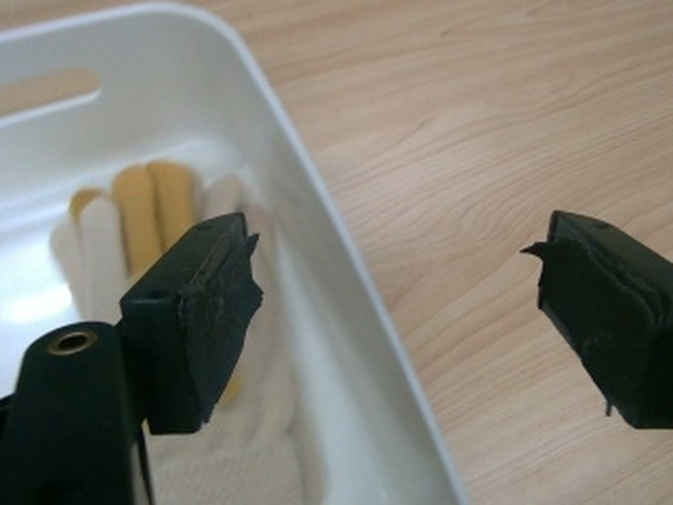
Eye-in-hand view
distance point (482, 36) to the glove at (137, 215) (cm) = 26.8
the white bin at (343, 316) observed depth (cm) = 25.7
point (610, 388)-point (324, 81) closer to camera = point (610, 388)
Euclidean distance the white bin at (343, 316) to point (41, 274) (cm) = 16.2
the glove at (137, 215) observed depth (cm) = 25.3
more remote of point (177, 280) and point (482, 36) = point (482, 36)
